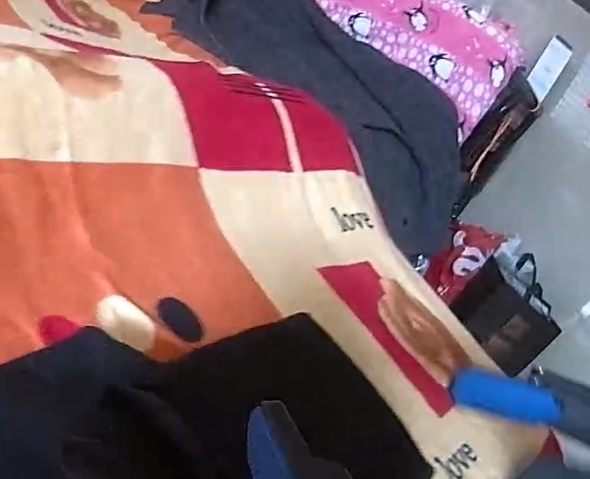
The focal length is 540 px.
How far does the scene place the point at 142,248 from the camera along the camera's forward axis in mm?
333

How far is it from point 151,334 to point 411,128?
2.294ft

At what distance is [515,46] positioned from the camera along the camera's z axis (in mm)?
953

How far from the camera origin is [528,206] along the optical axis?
1.920 meters

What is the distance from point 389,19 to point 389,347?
80.4 centimetres

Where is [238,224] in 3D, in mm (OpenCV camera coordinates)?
(-44, -12, 426)

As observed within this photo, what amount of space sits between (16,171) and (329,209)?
317mm

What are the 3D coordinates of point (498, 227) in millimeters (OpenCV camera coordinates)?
(792, -58, 1978)

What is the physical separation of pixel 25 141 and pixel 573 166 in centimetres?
196.5

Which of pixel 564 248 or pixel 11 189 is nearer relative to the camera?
pixel 11 189

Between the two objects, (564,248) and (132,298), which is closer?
(132,298)

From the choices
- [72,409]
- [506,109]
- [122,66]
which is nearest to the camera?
[72,409]

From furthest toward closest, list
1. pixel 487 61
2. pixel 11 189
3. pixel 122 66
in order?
pixel 487 61
pixel 122 66
pixel 11 189

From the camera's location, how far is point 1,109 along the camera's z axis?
11.30 inches

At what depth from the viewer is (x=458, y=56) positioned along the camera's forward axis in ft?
3.201

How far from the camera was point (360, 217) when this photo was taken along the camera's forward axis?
1.838 feet

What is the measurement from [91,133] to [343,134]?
35.3 cm

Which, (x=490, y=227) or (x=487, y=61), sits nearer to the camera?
(x=487, y=61)

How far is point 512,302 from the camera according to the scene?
1.711 metres

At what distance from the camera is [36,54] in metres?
0.337

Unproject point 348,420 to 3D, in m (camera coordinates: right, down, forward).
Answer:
(0.031, 0.092, 0.272)

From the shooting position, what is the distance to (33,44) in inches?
18.97

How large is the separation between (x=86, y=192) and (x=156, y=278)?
71 millimetres
